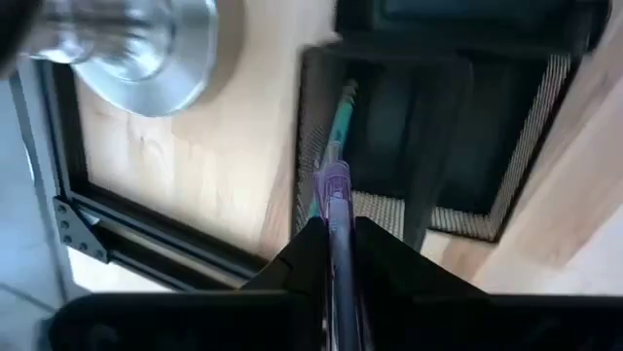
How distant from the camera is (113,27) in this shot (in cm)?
16.3

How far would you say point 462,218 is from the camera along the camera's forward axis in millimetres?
216

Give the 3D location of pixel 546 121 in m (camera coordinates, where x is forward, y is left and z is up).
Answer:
(0.177, -0.132, 0.033)

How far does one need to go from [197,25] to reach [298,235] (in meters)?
0.152

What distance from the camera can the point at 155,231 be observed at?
296 millimetres

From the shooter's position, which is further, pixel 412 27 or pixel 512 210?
pixel 512 210

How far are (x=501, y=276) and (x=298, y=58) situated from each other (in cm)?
20.9

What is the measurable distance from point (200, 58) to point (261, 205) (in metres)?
0.123

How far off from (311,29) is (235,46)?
0.179 feet

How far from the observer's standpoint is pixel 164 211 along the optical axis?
30.1cm

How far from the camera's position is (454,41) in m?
0.171

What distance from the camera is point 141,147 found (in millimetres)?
274

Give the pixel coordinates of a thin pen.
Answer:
(335,146)

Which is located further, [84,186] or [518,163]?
[84,186]

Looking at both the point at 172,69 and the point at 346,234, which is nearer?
the point at 346,234

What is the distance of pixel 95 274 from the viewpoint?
0.378 meters

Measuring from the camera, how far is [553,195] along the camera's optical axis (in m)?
0.193

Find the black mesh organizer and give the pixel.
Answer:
[448,146]

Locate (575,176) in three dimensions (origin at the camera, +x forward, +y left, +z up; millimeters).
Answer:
(185, -156, 1)
